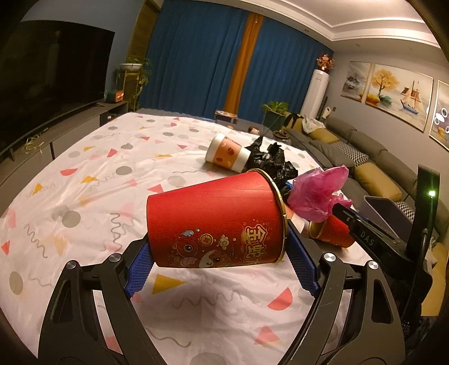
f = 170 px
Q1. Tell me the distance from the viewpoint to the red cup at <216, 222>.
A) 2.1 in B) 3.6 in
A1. B

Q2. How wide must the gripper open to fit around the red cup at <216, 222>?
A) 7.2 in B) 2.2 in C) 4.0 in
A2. B

